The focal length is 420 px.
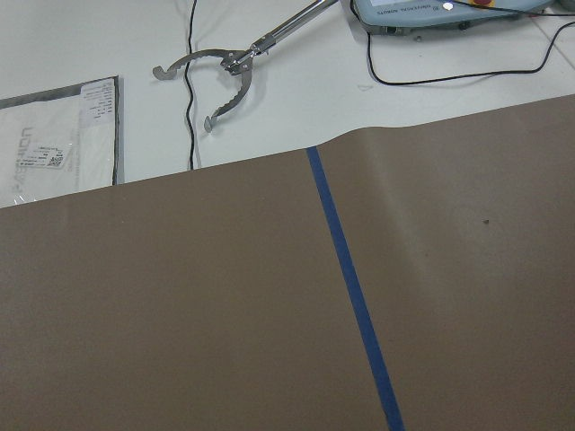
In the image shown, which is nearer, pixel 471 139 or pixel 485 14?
pixel 471 139

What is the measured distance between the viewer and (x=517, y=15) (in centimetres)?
64.4

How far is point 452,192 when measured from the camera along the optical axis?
1.188ft

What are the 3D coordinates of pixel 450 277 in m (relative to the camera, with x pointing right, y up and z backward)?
(0.125, -0.046, -0.322)

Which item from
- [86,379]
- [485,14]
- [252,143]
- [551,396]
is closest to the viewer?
[551,396]

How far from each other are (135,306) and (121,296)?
15mm

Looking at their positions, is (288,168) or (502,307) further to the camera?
(288,168)

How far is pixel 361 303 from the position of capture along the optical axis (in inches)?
12.47

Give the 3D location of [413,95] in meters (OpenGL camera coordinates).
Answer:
(0.172, 0.168, -0.573)

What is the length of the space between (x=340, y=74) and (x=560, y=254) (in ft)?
1.271

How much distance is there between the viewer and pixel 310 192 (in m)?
0.372

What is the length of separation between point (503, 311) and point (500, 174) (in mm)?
127

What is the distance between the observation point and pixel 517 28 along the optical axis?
63.1 cm

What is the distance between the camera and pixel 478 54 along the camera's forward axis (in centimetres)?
60.7

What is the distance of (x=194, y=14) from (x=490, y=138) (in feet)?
1.763

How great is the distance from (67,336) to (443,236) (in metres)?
0.306

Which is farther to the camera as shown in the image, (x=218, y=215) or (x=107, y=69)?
(x=107, y=69)

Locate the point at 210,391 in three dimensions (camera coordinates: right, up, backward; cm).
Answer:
(-5.4, -12.2, -29.3)

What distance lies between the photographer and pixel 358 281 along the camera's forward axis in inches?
12.83

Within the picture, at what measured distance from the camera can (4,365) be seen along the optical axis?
0.313m

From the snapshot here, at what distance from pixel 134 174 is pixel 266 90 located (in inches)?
8.58

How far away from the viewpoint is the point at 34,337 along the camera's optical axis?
32.3 cm

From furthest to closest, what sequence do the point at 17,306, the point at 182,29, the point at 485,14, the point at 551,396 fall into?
the point at 182,29 > the point at 485,14 > the point at 17,306 > the point at 551,396
